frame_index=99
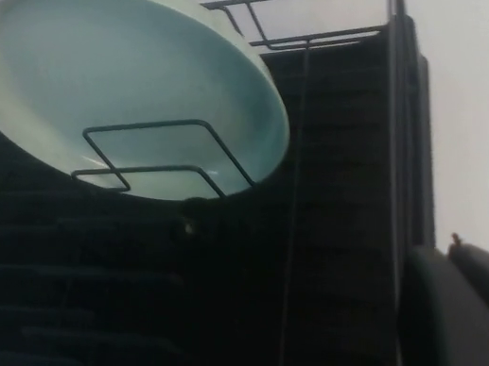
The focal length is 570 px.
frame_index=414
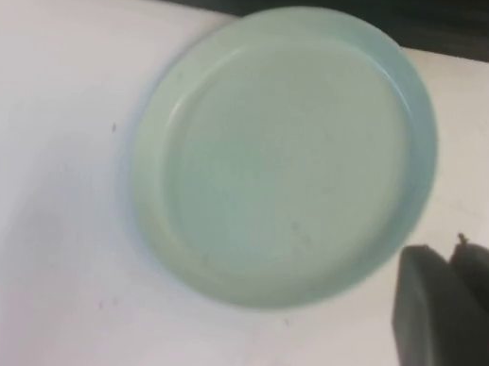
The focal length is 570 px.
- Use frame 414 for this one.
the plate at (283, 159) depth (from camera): 0.36 m
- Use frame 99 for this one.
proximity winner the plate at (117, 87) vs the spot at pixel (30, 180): the plate at (117, 87)
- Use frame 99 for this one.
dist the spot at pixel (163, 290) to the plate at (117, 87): 0.13 m
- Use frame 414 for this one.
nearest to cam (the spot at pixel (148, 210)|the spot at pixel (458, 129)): the spot at pixel (458, 129)
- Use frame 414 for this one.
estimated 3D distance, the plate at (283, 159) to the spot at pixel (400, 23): 0.10 m
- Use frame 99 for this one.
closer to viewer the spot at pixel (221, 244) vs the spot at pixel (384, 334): the spot at pixel (384, 334)
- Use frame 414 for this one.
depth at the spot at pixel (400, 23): 0.33 m
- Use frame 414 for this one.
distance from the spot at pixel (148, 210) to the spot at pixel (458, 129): 0.20 m
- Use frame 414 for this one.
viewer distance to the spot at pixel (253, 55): 0.38 m
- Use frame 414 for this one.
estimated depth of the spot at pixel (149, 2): 0.43 m
